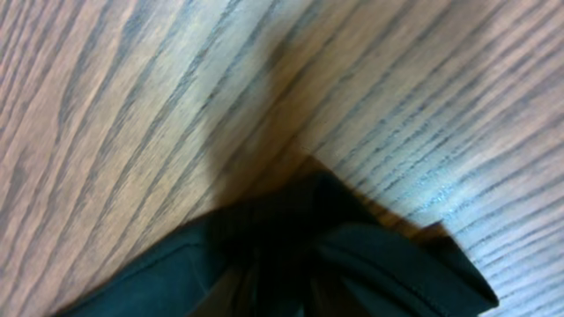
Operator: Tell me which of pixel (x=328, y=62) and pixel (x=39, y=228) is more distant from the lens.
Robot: pixel (x=39, y=228)
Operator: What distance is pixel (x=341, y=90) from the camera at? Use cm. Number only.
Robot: 9.3
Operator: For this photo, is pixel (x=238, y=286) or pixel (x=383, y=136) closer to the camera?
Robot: pixel (x=238, y=286)
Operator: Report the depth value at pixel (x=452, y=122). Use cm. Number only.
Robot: 9.3
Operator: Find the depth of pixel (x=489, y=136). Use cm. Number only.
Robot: 9.4
